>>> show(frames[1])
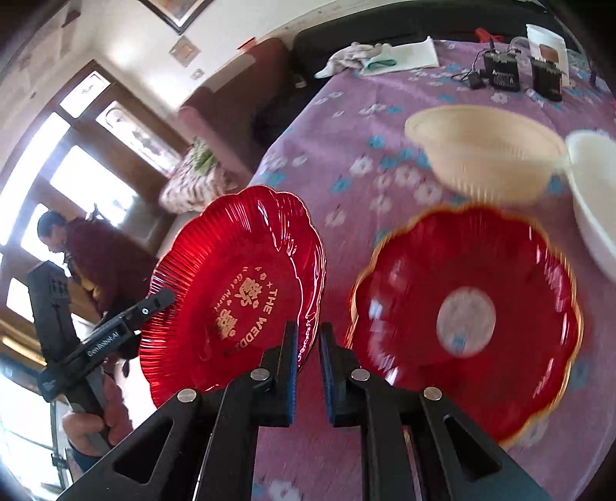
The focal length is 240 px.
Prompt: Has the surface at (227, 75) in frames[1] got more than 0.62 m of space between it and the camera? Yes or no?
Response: Yes.

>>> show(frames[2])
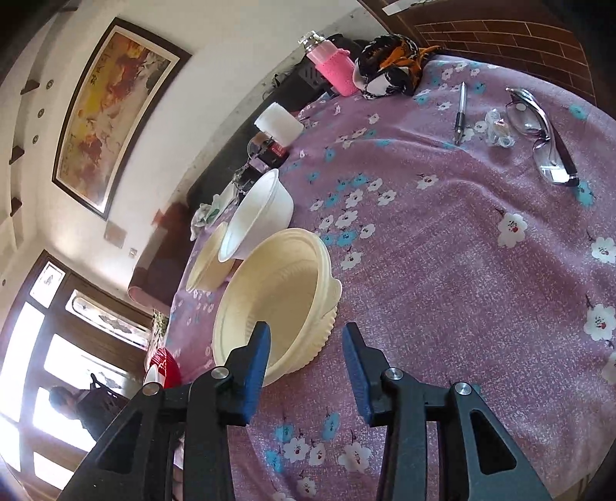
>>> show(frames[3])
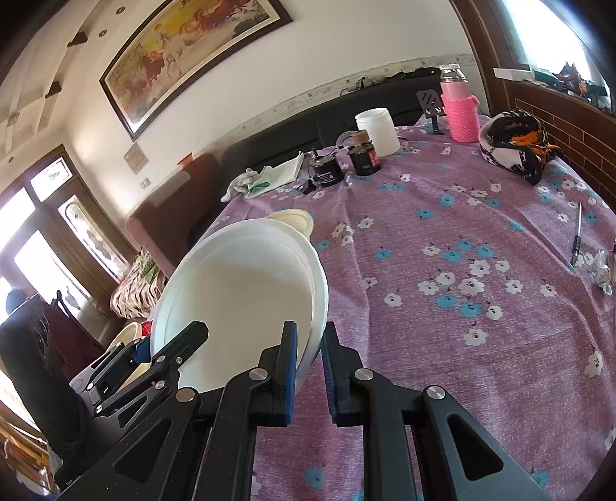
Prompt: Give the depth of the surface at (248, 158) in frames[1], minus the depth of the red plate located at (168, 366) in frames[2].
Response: 0.935 m.

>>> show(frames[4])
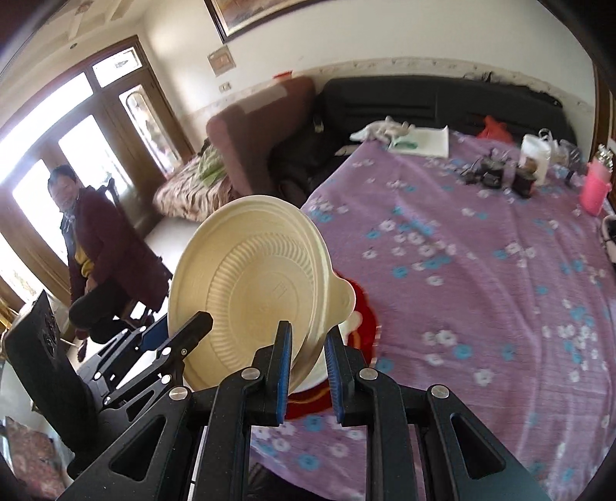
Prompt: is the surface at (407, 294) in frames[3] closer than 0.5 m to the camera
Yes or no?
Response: Yes.

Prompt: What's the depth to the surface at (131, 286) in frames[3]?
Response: 1.908 m.

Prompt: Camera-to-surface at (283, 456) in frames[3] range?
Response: 0.155 m.

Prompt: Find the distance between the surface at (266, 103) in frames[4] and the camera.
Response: 1.209 m.

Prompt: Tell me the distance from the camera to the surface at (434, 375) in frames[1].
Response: 0.125 m.

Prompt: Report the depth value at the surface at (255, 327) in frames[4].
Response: 0.178 m.

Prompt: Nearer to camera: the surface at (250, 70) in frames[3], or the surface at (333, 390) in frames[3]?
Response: The surface at (333, 390) in frames[3].

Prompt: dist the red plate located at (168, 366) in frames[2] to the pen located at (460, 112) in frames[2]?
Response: 0.541 m.

